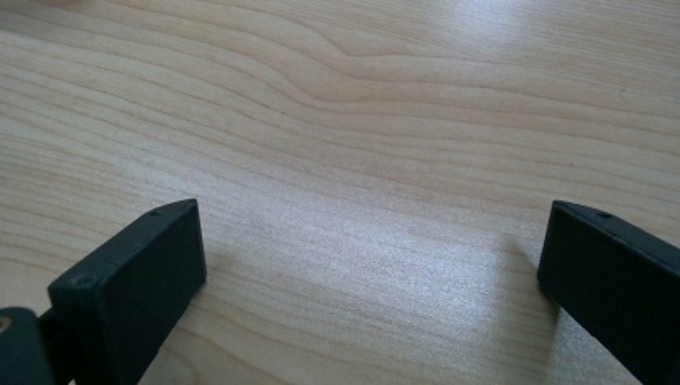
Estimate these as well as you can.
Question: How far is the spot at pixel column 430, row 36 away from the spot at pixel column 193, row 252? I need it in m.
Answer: About 0.121 m

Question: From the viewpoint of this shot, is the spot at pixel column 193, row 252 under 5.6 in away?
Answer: Yes

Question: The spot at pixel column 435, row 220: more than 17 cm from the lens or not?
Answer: No

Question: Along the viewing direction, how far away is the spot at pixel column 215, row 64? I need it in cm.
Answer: About 13.4 cm

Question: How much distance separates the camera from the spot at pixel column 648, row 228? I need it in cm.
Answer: About 10.4 cm

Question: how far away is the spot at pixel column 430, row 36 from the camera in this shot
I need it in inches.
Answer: About 5.5 in

